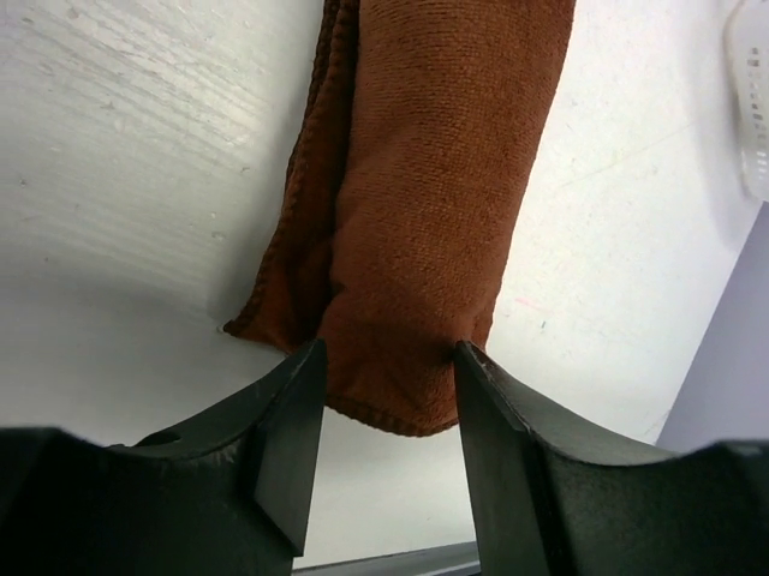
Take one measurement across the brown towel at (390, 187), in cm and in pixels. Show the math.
Real span ~ 8.0 cm
Endpoints: (292, 158), (513, 225)
Apparent span = sqrt((513 - 292)**2 + (225 - 158)**2) = 231 px
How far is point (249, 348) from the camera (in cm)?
18.8
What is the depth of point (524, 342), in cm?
30.4
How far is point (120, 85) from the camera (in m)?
0.138
